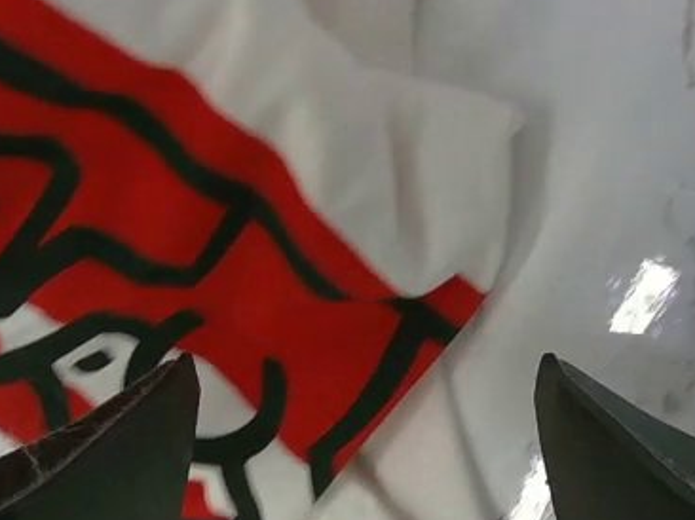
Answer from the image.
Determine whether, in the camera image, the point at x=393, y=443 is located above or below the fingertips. below
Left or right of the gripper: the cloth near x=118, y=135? left
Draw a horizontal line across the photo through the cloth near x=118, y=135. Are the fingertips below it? yes
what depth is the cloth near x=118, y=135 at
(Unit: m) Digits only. 0.152
